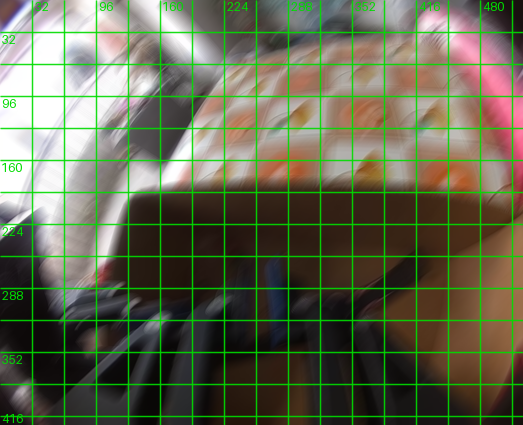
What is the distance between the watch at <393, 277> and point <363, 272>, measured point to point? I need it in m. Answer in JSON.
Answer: {"value_m": 0.029}
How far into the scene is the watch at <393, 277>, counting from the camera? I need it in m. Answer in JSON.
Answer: {"value_m": 0.137}
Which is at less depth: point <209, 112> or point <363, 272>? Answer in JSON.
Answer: {"value": "point <363, 272>"}
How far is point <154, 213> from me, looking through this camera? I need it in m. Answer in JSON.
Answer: {"value_m": 0.197}
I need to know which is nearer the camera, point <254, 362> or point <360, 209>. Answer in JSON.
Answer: {"value": "point <360, 209>"}
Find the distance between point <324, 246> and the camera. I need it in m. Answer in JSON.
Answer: {"value_m": 0.182}
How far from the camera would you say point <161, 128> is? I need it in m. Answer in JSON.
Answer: {"value_m": 1.251}
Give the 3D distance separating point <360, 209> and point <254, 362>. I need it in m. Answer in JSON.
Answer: {"value_m": 0.181}
